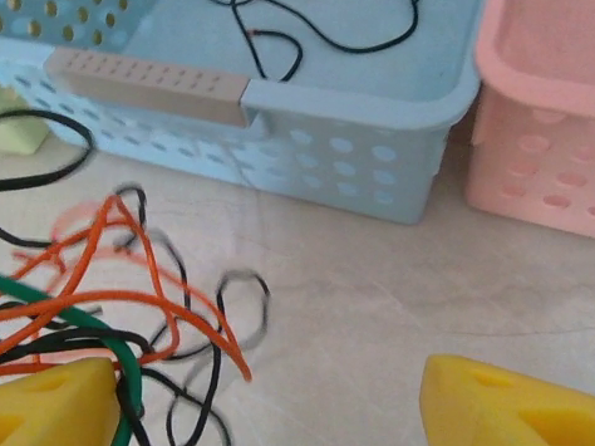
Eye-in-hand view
Suppose the pink basket at 570,157 gets nudged to the left in the picture; would it end up more centred?
=> yes
In standard image coordinates, is the x value of the pink basket at 570,157 greater than half the image width?
=> yes
